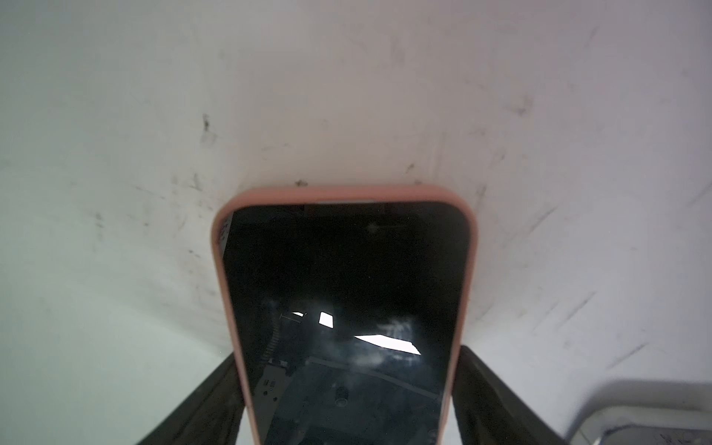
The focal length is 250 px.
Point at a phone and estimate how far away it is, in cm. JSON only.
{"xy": [346, 269], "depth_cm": 7.2}
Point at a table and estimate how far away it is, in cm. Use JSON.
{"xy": [385, 96], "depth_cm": 6.8}
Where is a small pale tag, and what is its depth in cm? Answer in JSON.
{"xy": [225, 231], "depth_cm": 6.7}
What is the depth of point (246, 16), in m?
0.061
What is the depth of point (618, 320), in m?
0.095
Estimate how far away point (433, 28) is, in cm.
6.3
